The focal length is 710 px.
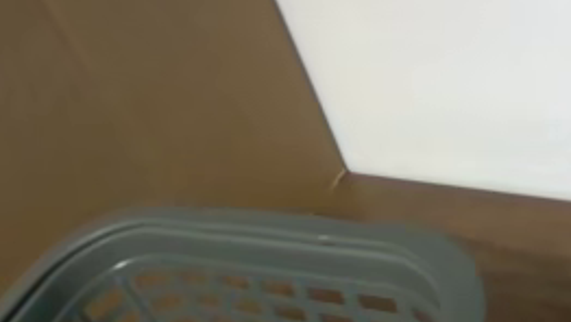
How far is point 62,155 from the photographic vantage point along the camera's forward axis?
0.605m

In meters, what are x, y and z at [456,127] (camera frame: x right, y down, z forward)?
(0.182, -0.035, 0.743)

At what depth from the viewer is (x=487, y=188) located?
0.775 metres

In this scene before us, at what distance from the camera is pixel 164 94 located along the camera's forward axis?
0.676 meters

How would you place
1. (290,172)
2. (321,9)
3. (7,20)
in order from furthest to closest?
(290,172) > (321,9) > (7,20)

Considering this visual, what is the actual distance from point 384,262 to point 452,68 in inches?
15.23

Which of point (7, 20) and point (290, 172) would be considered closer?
point (7, 20)

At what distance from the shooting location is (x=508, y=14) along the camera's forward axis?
62.0cm

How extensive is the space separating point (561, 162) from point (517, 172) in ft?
0.182

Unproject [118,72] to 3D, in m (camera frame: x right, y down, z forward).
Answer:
(-0.139, -0.073, 0.640)

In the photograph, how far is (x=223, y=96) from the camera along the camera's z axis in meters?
0.729

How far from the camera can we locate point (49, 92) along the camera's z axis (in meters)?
0.593

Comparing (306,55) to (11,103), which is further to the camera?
(306,55)

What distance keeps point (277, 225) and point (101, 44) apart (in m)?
0.297

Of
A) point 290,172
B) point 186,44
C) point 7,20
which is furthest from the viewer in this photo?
point 290,172

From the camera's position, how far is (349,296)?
38.6 cm

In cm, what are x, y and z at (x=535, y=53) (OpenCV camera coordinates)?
(22.5, -9.7, 62.9)

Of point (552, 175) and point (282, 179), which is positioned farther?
point (282, 179)

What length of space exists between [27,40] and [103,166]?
118 millimetres

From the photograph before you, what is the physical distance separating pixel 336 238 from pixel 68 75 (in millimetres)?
323

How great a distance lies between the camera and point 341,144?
0.872 metres

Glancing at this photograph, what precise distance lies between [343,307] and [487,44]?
1.172 ft

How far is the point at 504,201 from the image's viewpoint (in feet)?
2.463
